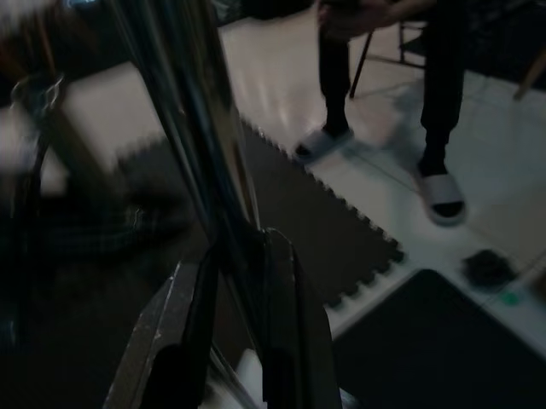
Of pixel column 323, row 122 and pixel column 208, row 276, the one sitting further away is pixel column 323, row 122.
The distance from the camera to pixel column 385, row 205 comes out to 103 centimeters.
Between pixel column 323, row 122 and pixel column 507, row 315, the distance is 92 centimeters.
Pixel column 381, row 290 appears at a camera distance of 85 centimeters.
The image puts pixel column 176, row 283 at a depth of 8 centimeters.
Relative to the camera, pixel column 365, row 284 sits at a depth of 86 centimeters.
